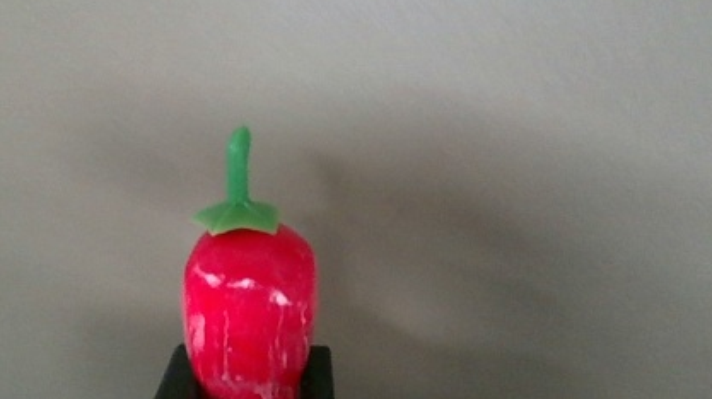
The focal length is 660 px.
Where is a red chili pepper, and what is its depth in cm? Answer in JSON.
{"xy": [250, 273], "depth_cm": 13.7}
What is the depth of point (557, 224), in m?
0.197
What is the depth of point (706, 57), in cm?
18.3
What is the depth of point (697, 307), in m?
0.194
